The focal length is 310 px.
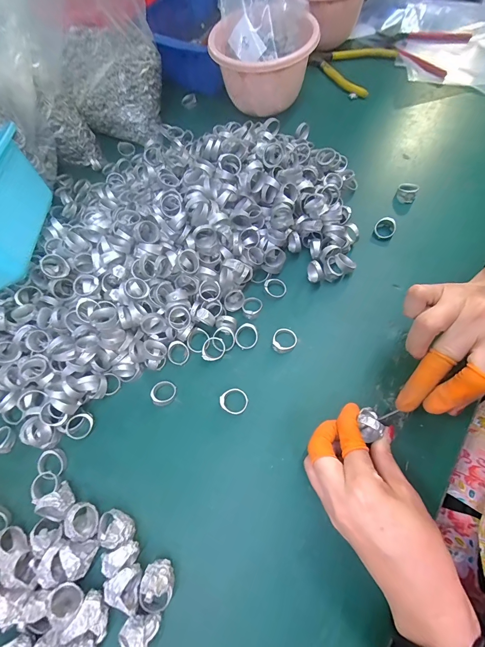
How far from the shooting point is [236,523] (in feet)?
0.90

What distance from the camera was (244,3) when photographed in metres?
0.43

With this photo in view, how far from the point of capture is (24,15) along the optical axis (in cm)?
35.9

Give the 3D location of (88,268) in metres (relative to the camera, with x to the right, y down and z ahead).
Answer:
(-0.171, -0.061, 0.340)

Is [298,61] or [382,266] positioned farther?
[298,61]

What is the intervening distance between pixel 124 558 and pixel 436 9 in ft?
3.08

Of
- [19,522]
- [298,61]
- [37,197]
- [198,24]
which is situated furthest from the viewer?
[198,24]

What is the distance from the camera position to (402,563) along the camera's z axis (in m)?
0.20

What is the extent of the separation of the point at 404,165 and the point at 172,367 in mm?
416

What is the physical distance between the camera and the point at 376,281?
13.74 inches

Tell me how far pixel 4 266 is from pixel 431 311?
0.36 meters

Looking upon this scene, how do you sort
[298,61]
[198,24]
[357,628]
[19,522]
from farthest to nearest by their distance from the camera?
1. [198,24]
2. [298,61]
3. [19,522]
4. [357,628]

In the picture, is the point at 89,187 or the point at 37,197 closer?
the point at 37,197

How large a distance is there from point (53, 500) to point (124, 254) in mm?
239

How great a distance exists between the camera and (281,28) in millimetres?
438

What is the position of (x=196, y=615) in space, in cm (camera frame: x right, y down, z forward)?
(-3.7, 23.5, 24.6)

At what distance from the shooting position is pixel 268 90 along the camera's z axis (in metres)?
0.46

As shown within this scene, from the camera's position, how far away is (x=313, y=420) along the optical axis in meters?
0.29

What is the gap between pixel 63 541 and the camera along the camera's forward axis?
26.0 cm

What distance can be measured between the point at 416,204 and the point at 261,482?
0.38 m

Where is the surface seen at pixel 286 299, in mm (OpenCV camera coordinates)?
(50, -27, 351)

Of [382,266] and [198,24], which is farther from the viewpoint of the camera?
[198,24]
